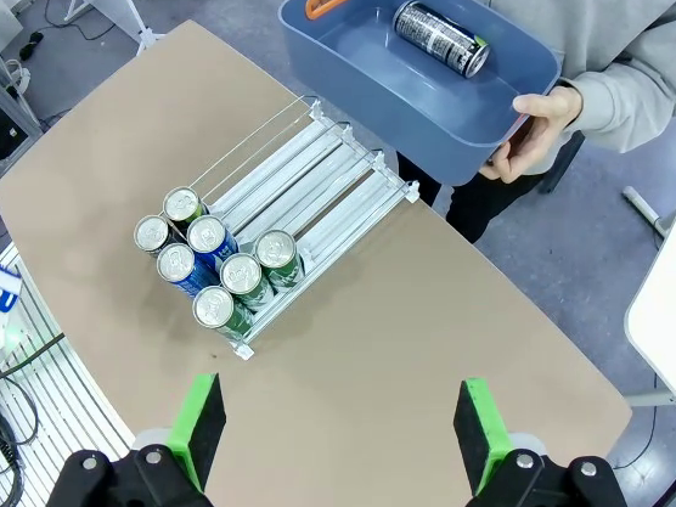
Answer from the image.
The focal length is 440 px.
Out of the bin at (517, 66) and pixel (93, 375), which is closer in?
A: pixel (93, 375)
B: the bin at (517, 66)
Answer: B
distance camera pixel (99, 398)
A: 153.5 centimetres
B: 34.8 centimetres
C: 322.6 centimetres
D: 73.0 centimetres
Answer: D
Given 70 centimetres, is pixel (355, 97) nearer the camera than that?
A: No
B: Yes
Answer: B
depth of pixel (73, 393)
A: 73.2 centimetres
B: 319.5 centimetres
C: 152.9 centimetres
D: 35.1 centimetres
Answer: A
